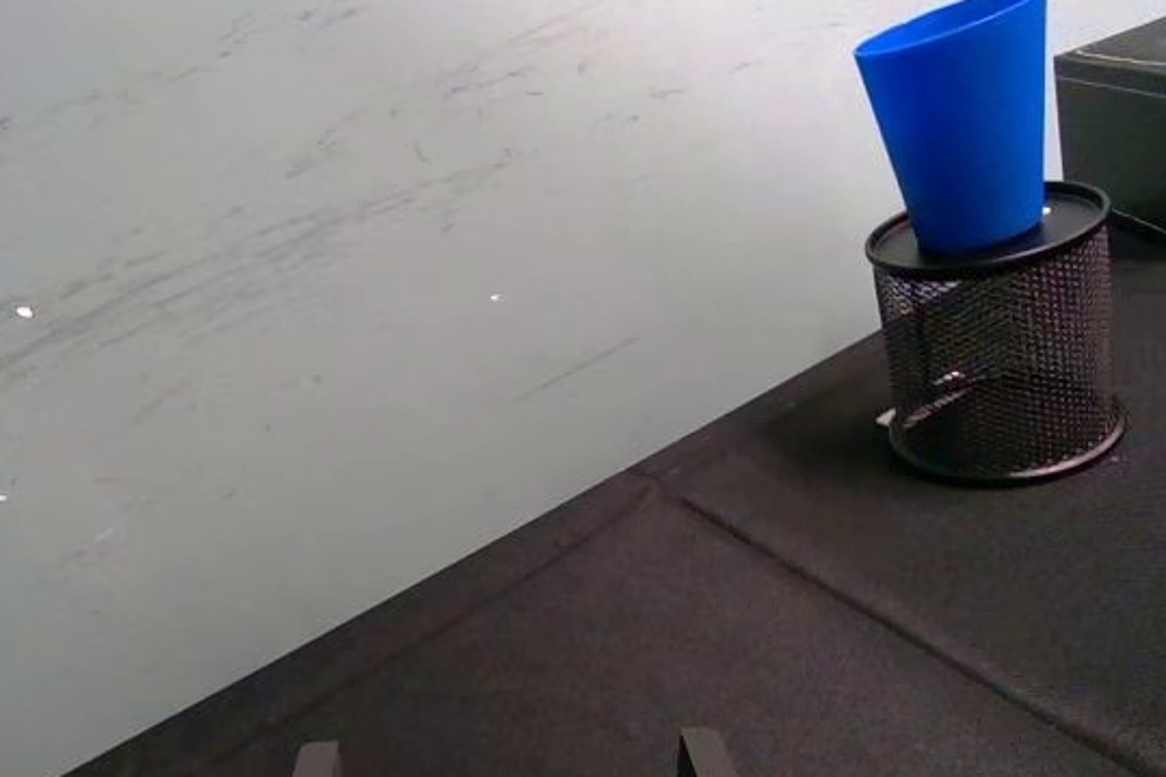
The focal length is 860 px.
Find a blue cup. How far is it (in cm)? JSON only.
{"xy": [959, 113], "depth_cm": 29.8}
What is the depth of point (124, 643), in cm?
67.4
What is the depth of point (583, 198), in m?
0.68
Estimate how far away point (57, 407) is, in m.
0.61
